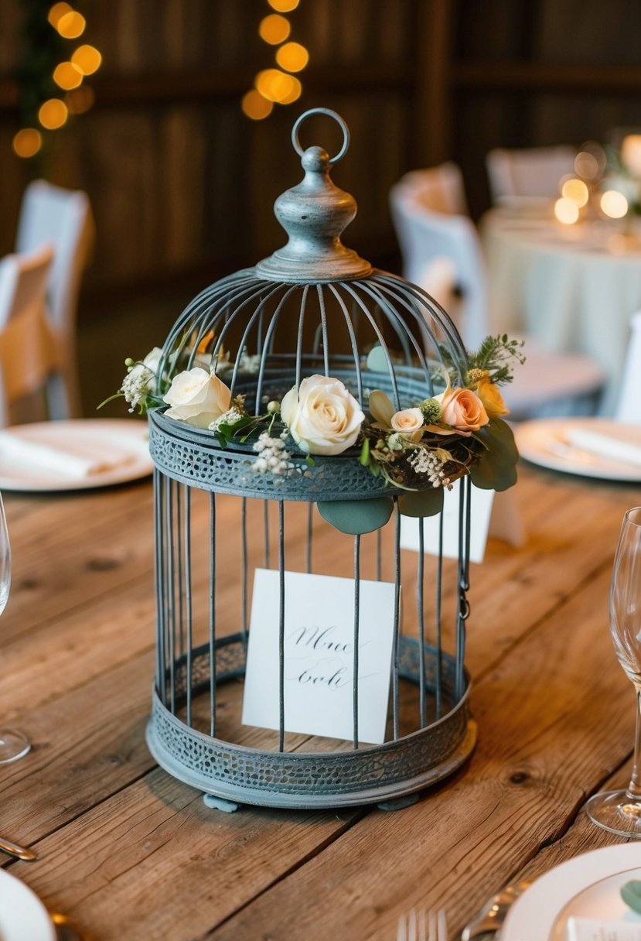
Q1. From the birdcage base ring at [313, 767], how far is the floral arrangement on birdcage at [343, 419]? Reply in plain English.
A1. 23.4 cm or so.

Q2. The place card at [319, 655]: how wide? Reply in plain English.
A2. Around 9.7 cm, I'd say.

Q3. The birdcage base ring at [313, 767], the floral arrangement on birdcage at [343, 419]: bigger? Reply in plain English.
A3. The floral arrangement on birdcage, by longest dimension.

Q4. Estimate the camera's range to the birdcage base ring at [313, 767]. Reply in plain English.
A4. The camera is 111.2 cm from the birdcage base ring at [313, 767].

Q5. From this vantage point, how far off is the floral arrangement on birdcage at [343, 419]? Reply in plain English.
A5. Roughly 104.8 cm.

